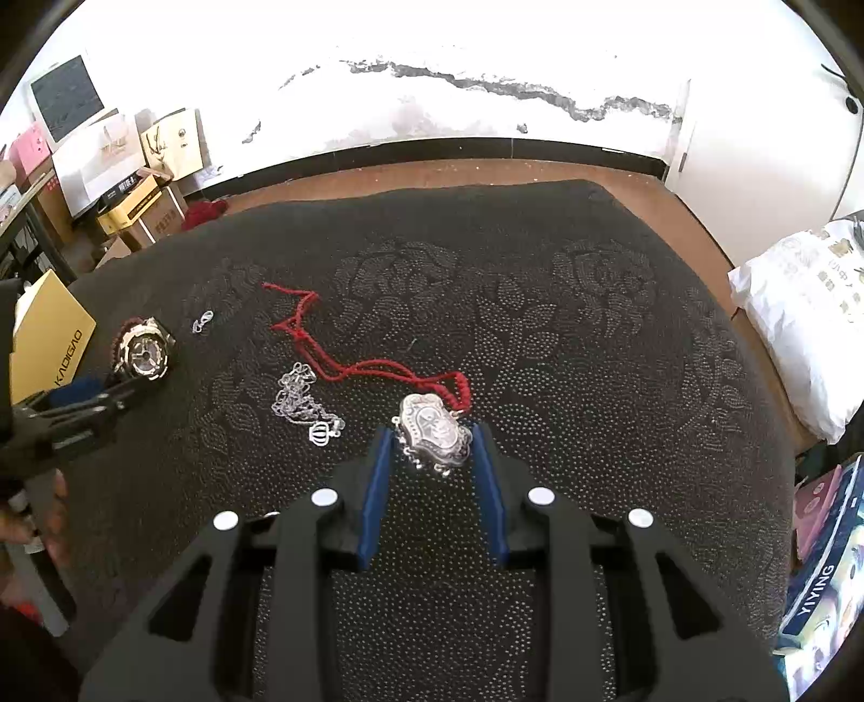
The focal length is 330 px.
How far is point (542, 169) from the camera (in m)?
1.211
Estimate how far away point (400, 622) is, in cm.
11.3
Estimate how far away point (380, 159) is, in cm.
128.0
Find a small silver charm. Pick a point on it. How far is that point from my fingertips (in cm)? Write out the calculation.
Where the fingertips would meet: pixel (437, 445), depth ≈ 12.9 cm
Small silver charm: pixel (430, 432), depth ≈ 11.4 cm
Forward = object depth - fingertip depth = 11.4 - 12.9 = -1.5 cm
Right of the fingertips ≈ -0.2 cm
Down from the fingertips ≈ -0.9 cm
Straight-line distance = √(forward² + right² + down²) = √((-1.5)² + (-0.2)² + (-0.9)²) = 1.8 cm
